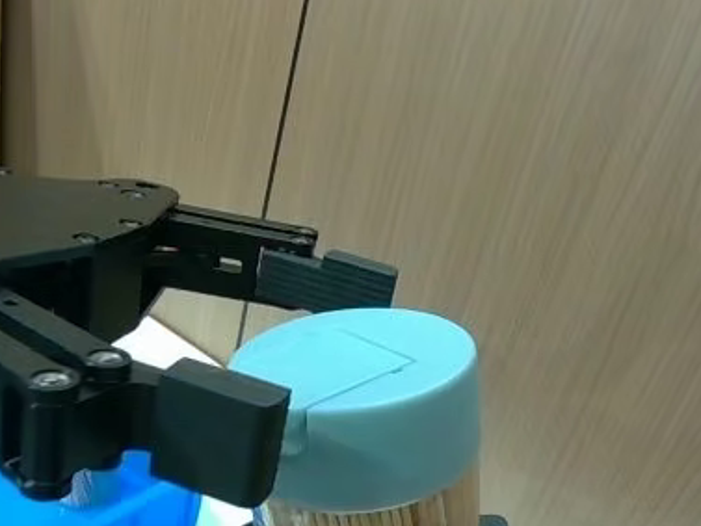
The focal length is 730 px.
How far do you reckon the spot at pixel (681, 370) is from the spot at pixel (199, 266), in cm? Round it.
Around 41 centimetres
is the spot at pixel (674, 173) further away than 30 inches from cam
Nope
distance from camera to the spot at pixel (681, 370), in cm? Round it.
Around 49 centimetres
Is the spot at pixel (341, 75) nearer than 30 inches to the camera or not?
Yep
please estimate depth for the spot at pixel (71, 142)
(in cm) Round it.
Around 81 centimetres
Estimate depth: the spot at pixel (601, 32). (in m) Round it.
Around 0.48 metres
